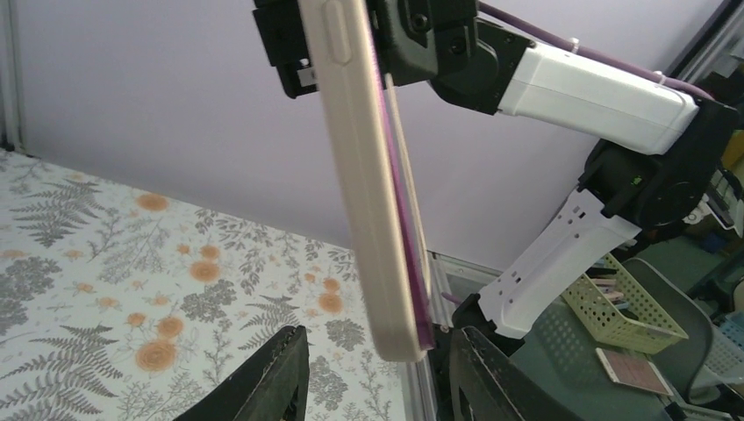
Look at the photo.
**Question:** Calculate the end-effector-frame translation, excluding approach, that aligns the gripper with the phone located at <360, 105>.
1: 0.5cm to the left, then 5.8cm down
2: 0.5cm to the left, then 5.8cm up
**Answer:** 2

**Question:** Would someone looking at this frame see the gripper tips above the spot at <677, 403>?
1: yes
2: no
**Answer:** 1

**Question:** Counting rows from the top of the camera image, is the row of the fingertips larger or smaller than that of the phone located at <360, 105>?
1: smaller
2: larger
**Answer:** 2

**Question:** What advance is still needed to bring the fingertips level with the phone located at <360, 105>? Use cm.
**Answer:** 0.8cm

